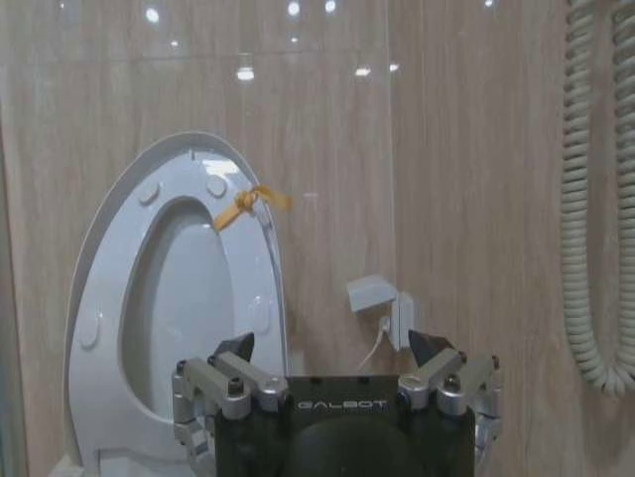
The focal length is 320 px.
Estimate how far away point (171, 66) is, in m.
0.881
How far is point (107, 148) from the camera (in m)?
0.876
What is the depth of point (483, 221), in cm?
46.4
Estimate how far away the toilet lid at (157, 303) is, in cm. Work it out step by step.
Physical size ≈ 38.9 cm
Edge pixels: (69, 303), (282, 303)
Size in pixels = 282 - 69 = 213 px
Depth = focal length * physical size / size in pixels = 320 * 38.9 / 213 = 58.4 cm
